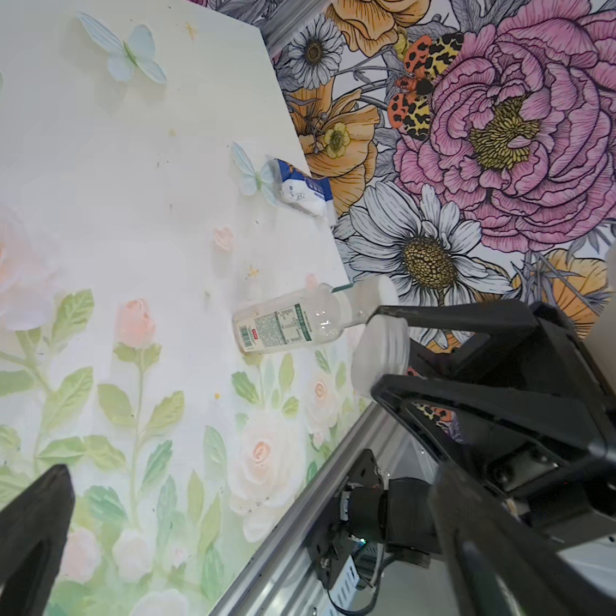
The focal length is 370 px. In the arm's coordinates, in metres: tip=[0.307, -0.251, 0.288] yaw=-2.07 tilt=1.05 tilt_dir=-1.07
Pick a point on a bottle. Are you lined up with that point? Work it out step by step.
Bottle: at (306, 317)
Going straight down, the gripper lands at: (11, 442)
Gap right in the picture ≈ 0.232 m
Gap up in the picture ≈ 0.113 m
Picture right, in the arm's axes = (cos(yaw), sin(yaw)) = (cos(-2.07), sin(-2.07)) = (-0.479, -0.878)
Picture up, in the arm's axes = (-sin(yaw), cos(yaw)) = (0.878, -0.479)
Move = gap right · picture right + gap up · picture up = 0.232 · (-0.479, -0.878) + 0.113 · (0.878, -0.479) = (-0.012, -0.258) m
Goal = tip + move = (0.307, -0.251) + (-0.012, -0.258) = (0.295, -0.509) m
Distance to move = √((-0.012)² + (-0.258)²) = 0.258 m
Lined up (within 0.02 m)? 0.258 ≥ 0.02, so no
